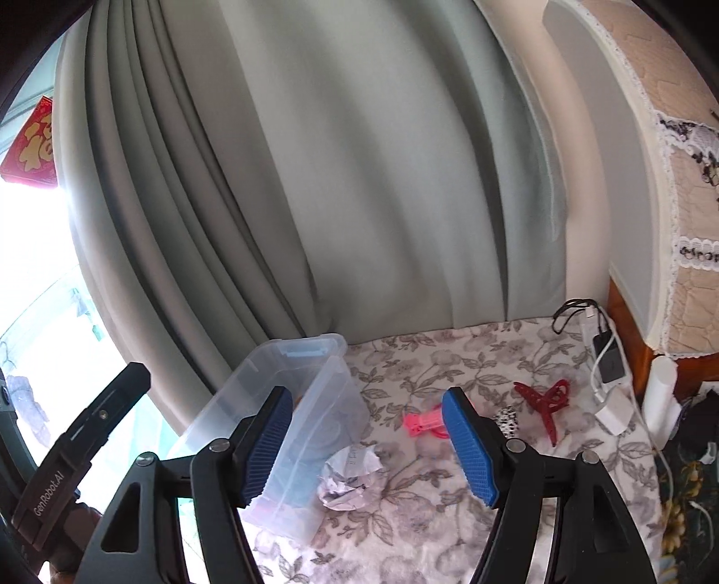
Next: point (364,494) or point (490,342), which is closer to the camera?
point (364,494)

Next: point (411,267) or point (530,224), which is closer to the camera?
point (530,224)

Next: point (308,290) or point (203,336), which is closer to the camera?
point (203,336)

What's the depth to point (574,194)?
0.330 m

